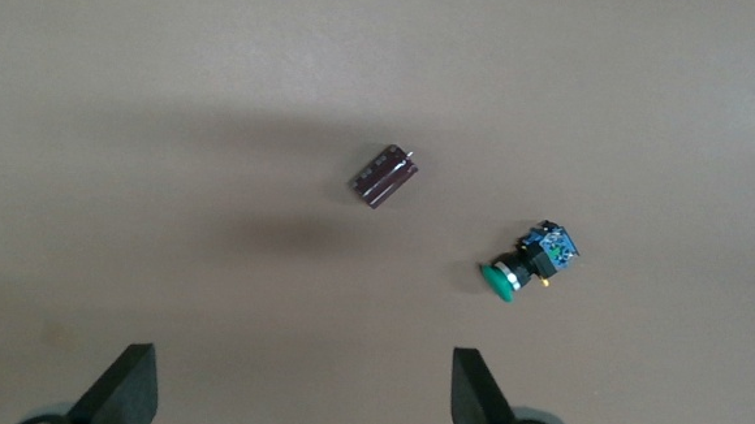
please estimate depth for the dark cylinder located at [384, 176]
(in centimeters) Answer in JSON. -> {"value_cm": 41.9}
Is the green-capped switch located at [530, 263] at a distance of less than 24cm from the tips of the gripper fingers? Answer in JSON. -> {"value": false}
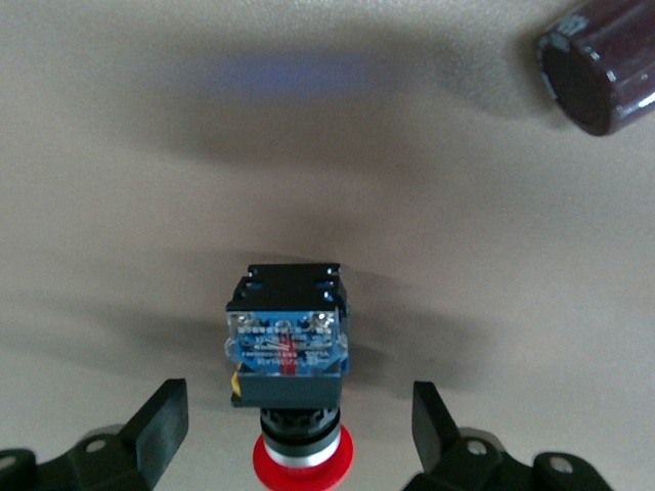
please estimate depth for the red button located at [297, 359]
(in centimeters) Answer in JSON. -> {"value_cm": 12.0}
